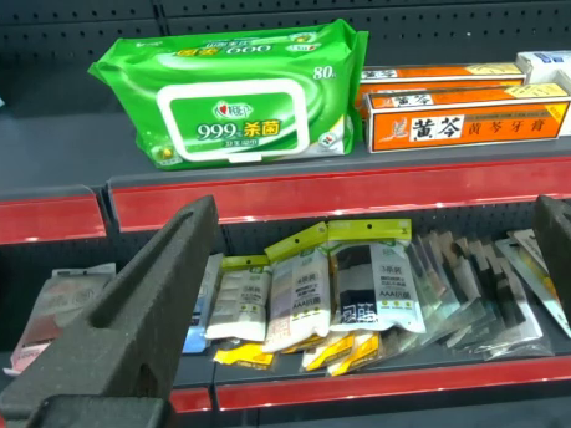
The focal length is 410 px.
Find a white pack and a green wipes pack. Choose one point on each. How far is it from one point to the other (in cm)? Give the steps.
White pack: at (238, 321), depth ≈ 68.0 cm
Green wipes pack: at (235, 97), depth ≈ 33.2 cm
Difference in the image plane ≈ 28.1 cm
Depth difference = 68.0 - 33.2 = 34.8 cm
Total distance = √(difference in the image plane² + depth difference²) = √(28.1² + 34.8²) = 44.7 cm
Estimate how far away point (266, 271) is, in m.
0.748
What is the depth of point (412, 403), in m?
0.889
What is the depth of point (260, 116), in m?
0.348
